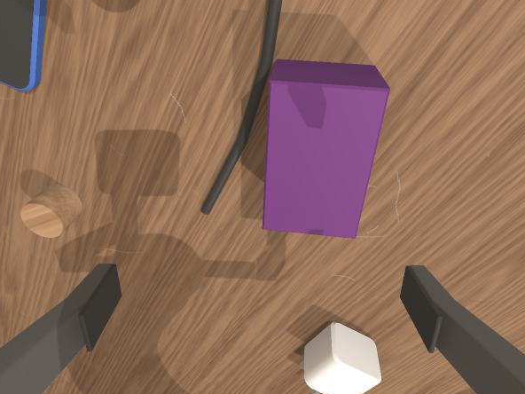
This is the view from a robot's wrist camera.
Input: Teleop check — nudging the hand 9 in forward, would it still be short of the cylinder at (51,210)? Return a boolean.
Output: false
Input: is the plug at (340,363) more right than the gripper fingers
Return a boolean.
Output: true
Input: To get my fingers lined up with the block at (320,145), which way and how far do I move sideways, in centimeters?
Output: 2.7 cm right
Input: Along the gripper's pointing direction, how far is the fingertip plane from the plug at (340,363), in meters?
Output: roughly 0.090 m
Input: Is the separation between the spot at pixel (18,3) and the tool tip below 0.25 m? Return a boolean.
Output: true
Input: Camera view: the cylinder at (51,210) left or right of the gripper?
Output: left
